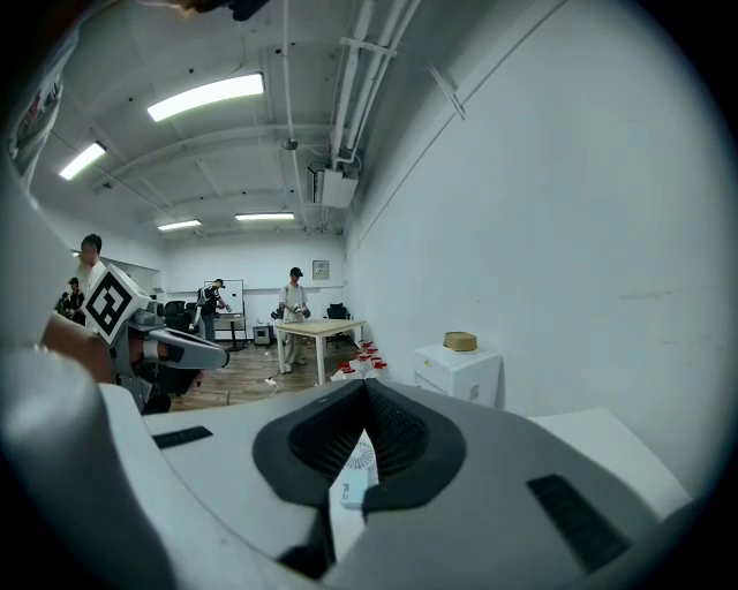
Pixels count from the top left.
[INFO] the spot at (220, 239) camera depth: 13.1ft
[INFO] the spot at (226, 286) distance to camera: 12.8ft
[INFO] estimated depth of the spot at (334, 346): 12.9ft
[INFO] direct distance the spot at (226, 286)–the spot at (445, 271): 16.7ft
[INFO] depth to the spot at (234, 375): 7.1ft
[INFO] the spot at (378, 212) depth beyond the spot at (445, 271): 3.7ft
